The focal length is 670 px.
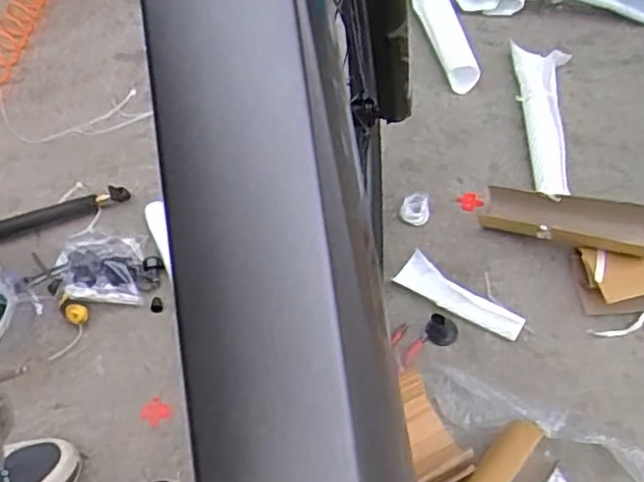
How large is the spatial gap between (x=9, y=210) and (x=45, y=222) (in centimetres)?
9.2

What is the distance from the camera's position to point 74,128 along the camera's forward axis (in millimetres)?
1315

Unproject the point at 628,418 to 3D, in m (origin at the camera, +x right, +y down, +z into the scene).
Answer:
(0.405, 0.235, 0.889)

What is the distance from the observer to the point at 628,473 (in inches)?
32.89

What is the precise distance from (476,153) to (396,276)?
0.32 m

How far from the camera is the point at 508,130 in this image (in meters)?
1.22

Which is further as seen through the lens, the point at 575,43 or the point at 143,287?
the point at 575,43

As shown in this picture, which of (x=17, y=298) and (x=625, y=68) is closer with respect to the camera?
(x=17, y=298)

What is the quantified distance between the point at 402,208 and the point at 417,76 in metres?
0.34

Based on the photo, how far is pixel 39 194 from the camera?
3.984 feet

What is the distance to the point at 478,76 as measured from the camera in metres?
1.29

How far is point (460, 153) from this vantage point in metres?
1.22

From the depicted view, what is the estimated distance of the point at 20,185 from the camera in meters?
1.25

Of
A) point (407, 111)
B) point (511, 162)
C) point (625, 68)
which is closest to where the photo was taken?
point (407, 111)

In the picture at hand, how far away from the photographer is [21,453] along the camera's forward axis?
2.799ft

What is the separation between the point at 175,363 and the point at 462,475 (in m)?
0.44

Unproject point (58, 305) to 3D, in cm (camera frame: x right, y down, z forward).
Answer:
(-41.9, 10.3, 106.0)

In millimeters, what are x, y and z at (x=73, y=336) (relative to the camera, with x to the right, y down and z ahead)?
(-387, 149, 1038)

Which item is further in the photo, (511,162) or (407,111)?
(511,162)

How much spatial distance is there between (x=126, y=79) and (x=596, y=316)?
101.4 cm

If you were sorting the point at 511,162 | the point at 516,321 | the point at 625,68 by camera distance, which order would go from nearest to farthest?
1. the point at 516,321
2. the point at 511,162
3. the point at 625,68

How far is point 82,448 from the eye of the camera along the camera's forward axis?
0.93m

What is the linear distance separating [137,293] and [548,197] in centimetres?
66.2
